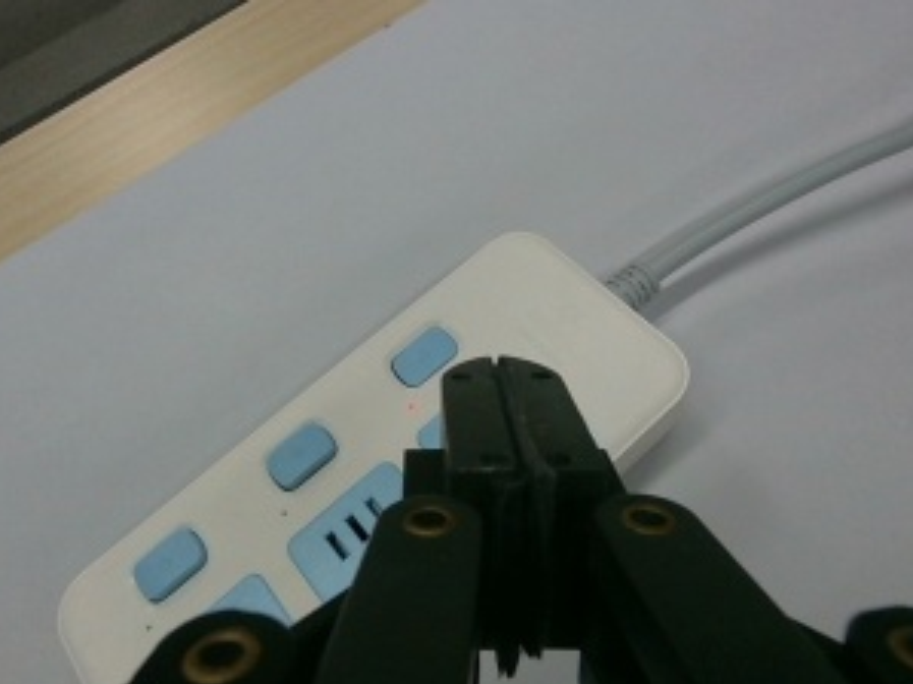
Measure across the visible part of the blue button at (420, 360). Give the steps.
True size ≈ 1.8 cm
Endpoints: (401, 380), (446, 334)
Size in the image = √((446 - 401)² + (380 - 334)²) = 64 px
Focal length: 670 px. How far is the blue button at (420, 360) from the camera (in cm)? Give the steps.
Distance = focal length · true size / size in the image = 670 · 1.8 / 64 = 18.8 cm
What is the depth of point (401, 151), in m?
0.261
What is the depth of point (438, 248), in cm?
23.7
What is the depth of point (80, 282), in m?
0.255
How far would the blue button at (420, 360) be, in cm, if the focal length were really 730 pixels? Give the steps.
Distance = focal length · true size / size in the image = 730 · 1.8 / 64 = 20.5 cm
